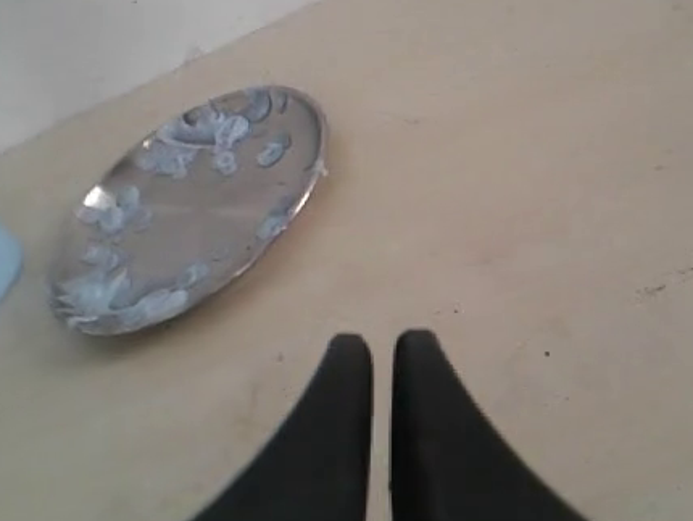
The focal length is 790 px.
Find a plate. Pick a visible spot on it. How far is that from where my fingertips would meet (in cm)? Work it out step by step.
Where the fingertips would meet: pixel (382, 385), depth ~ 12.0 cm
Plate: pixel (200, 197), depth ~ 51.2 cm
Ahead = object depth - fingertip depth = 51.2 - 12.0 = 39.2 cm
Right of the fingertips ~ -11.9 cm
Down from the fingertips ~ -1.7 cm
Straight-line distance = sqrt(ahead**2 + right**2 + down**2) = sqrt(39.2**2 + (-11.9)**2 + (-1.7)**2) = 41.0 cm
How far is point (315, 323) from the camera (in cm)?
38.5
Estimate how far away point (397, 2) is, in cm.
58.7
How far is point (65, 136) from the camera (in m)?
0.688
